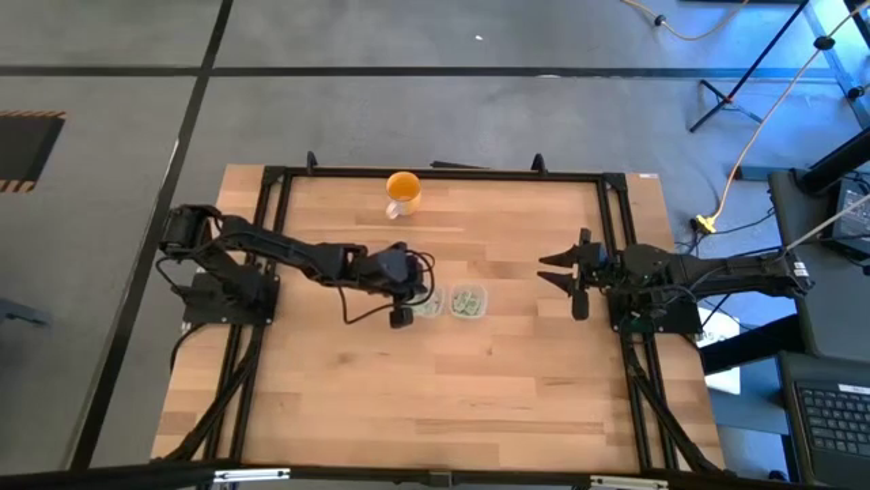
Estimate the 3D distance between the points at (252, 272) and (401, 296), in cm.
32.0
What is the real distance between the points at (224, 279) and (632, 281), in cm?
78.2
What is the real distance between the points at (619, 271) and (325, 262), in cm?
55.3
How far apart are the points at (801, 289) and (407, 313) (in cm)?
75.0
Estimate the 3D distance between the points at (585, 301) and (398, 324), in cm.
36.6
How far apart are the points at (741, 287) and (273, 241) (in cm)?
90.2
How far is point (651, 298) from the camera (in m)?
0.900
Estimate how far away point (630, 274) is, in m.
0.779
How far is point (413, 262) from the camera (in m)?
0.868
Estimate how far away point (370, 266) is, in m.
0.792
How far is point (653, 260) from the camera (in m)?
0.753
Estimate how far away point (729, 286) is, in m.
0.873
